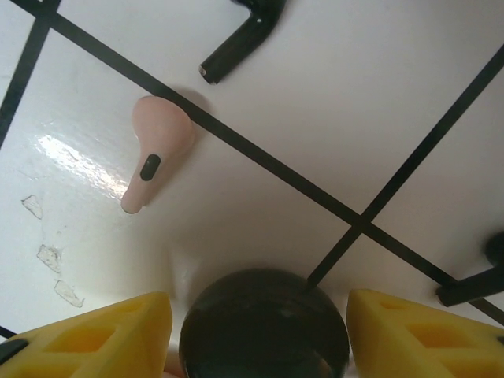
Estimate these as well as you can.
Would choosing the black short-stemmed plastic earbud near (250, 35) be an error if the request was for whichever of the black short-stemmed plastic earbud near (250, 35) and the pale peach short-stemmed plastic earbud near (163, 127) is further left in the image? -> yes
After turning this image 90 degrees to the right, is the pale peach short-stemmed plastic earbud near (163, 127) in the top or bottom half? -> top
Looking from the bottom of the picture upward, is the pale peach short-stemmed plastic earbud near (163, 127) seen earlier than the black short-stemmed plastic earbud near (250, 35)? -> yes
